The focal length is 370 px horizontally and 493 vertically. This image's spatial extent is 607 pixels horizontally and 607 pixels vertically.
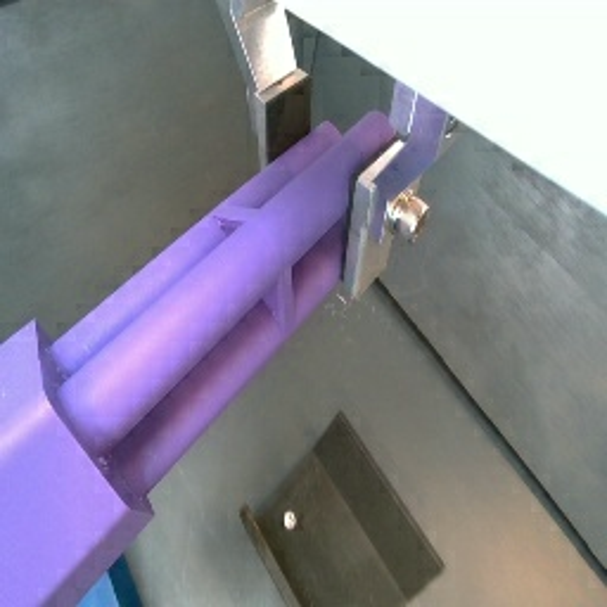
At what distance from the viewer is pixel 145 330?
0.306ft

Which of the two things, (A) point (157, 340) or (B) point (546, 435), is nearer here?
(A) point (157, 340)

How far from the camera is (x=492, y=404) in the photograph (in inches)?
13.96

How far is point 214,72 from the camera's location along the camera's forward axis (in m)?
0.39

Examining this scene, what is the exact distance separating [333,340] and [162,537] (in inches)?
8.17

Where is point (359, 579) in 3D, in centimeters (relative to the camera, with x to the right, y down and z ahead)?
(5.1, 16.7, 30.0)

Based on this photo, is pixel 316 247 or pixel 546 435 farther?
pixel 546 435

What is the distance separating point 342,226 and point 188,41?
1.041 feet

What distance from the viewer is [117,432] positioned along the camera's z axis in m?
0.09

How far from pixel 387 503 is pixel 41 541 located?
27.0 centimetres

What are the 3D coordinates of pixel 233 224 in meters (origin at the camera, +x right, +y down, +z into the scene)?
(-0.020, -0.019, 0.115)

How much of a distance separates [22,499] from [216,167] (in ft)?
1.18

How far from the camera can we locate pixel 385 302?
1.346 feet

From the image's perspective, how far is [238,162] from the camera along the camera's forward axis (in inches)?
16.40

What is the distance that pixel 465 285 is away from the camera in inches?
14.36

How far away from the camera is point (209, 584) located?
29.8cm

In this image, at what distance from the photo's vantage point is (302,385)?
14.46 inches

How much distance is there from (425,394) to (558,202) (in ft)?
0.58

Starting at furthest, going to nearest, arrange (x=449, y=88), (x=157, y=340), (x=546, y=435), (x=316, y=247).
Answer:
1. (x=546, y=435)
2. (x=316, y=247)
3. (x=157, y=340)
4. (x=449, y=88)

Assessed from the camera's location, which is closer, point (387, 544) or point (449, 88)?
point (449, 88)

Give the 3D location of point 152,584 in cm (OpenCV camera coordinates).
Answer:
(-11.5, 16.8, 29.5)

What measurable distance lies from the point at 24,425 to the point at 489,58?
107mm

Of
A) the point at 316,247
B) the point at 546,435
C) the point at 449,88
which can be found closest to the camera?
the point at 449,88
